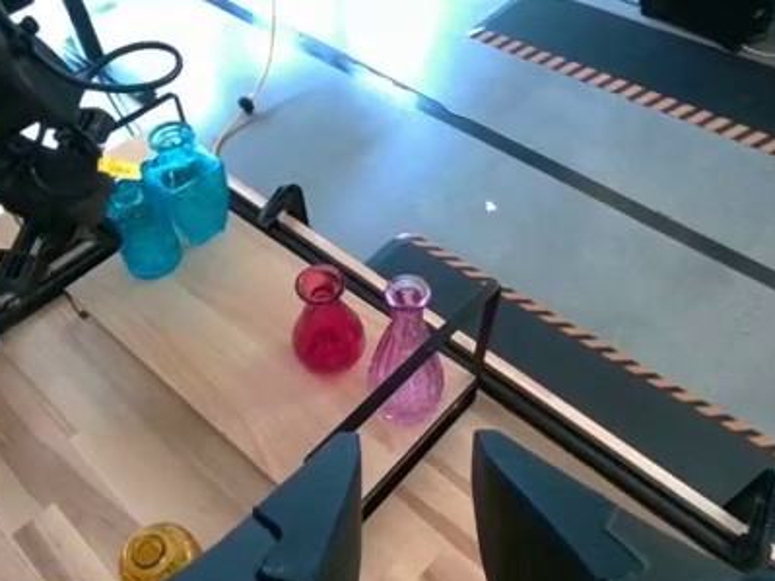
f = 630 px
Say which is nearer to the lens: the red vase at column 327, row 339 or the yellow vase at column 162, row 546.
the yellow vase

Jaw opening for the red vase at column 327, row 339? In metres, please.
I'd estimate 0.056 m.

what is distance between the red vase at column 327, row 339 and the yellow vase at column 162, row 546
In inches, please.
8.6 in

